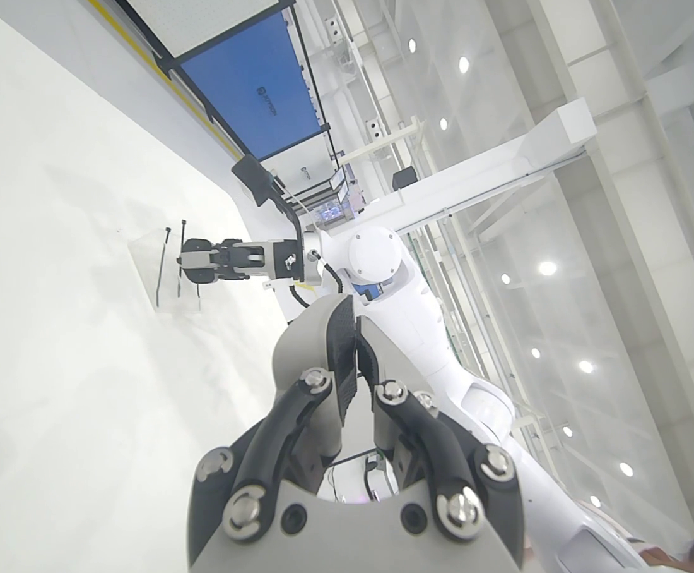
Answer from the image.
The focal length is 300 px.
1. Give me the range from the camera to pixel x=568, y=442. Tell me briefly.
Its depth is about 3.7 m.
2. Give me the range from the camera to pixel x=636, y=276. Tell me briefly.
Its depth is about 2.4 m.
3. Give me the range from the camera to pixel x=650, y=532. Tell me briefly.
Its depth is about 2.7 m.
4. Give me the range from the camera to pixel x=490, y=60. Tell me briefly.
Its depth is about 3.2 m.
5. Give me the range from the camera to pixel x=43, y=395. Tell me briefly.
Its depth is about 0.2 m.
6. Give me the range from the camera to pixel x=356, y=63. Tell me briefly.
Its depth is about 4.5 m.
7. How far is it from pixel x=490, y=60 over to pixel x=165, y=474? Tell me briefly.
I get 4.2 m.
